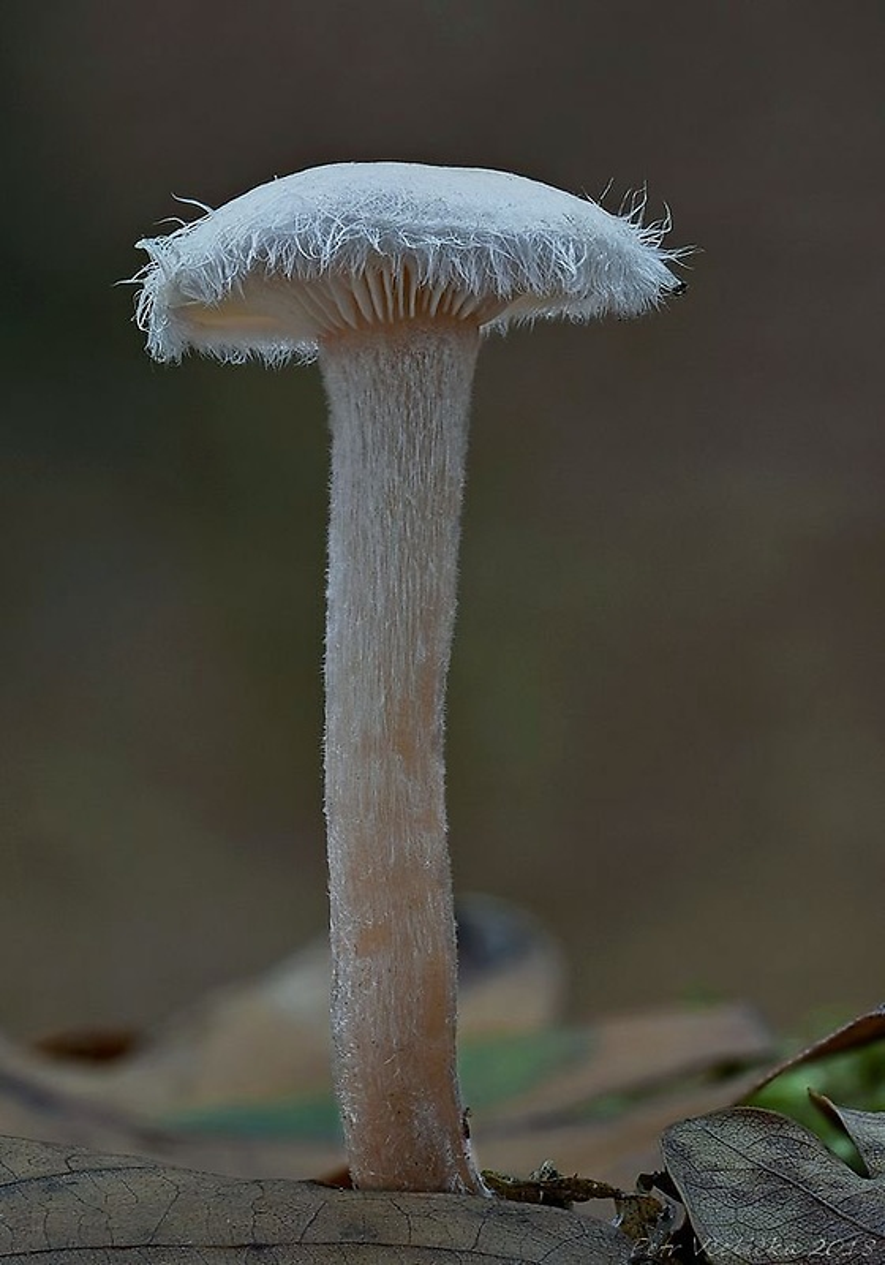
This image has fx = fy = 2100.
Give your best guess for how wide the mushroom stem is. -> 0.2 inches
Compute the real length of the mushroom stem. -> 1.3 inches
The mushroom cap — how long is it? -> 0.8 inches
Work out how long the mushroom at (x=391, y=551) is. -> 1.6 inches
